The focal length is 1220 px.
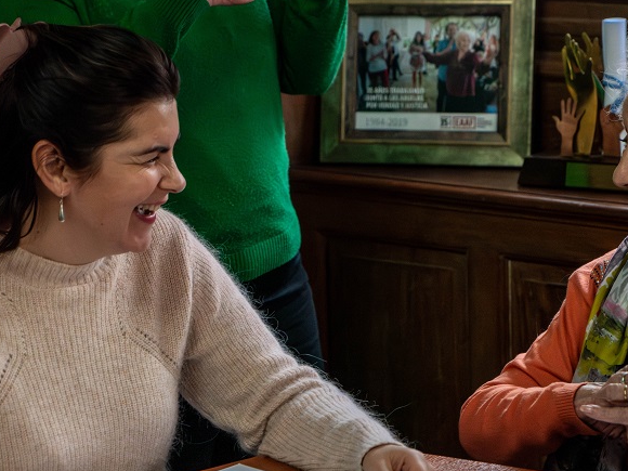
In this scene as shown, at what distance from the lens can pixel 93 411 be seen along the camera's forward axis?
154 cm

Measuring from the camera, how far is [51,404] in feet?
4.94

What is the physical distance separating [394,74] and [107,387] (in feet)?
5.31

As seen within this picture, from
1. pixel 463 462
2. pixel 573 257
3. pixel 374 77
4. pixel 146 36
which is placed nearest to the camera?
pixel 463 462

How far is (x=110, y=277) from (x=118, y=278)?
0.05ft

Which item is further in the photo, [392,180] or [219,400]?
[392,180]

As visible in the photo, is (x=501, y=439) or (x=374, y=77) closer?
(x=501, y=439)

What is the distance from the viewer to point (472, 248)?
2.72 metres

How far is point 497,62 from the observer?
2.91 m

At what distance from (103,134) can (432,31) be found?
1568 mm

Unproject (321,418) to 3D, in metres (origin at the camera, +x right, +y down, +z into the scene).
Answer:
(0.01, 0.24, 1.58)

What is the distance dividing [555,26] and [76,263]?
1.71 metres

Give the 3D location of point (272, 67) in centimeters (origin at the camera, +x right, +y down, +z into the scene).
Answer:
(-7, -30, 219)

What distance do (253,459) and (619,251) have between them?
0.66m

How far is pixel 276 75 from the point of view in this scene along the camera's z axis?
2227 millimetres

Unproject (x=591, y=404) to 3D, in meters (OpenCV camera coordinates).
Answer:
(0.37, 0.22, 1.59)

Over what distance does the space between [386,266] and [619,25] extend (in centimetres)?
80

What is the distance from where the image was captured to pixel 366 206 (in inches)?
113

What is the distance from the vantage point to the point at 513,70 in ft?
9.51

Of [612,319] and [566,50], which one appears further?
[566,50]

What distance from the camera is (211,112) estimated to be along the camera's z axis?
207 cm

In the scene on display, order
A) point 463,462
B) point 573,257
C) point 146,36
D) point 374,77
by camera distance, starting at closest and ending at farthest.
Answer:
1. point 463,462
2. point 146,36
3. point 573,257
4. point 374,77

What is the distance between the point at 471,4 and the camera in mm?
2919
